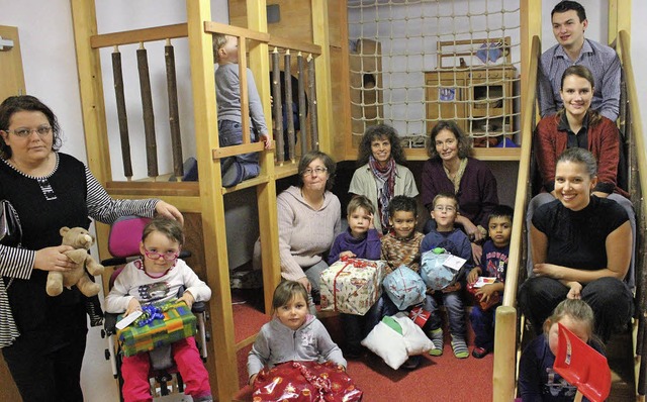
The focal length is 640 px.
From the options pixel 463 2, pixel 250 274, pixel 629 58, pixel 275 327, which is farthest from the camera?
pixel 463 2

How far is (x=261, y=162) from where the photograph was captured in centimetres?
344

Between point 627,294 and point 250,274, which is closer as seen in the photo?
point 627,294

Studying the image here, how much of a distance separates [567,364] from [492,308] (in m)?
1.30

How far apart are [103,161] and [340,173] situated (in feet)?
6.85

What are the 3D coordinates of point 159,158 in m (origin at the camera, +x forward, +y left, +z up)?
(4.18, 1.08, 0.28)

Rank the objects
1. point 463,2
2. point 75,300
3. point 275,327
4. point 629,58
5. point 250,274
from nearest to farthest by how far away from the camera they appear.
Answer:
1. point 75,300
2. point 275,327
3. point 629,58
4. point 250,274
5. point 463,2

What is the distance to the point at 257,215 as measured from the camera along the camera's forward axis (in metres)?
3.69

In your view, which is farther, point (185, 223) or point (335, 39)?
point (335, 39)

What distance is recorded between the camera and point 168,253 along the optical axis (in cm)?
261

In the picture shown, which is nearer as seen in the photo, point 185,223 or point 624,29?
point 185,223

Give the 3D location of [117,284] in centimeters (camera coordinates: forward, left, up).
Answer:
(262, 85, -34)

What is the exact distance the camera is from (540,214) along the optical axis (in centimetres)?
285

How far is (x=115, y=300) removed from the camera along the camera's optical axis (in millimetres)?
2551

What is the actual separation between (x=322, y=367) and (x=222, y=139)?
126 cm

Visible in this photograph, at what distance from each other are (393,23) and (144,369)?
3.76 metres

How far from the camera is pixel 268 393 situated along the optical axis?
8.81 ft

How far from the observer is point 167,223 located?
8.59 ft

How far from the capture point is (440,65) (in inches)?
203

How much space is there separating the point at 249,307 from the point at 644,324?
218cm

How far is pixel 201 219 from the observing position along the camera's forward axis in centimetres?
296

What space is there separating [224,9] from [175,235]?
254cm

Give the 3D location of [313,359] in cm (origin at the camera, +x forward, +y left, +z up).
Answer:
(296, 4, -73)
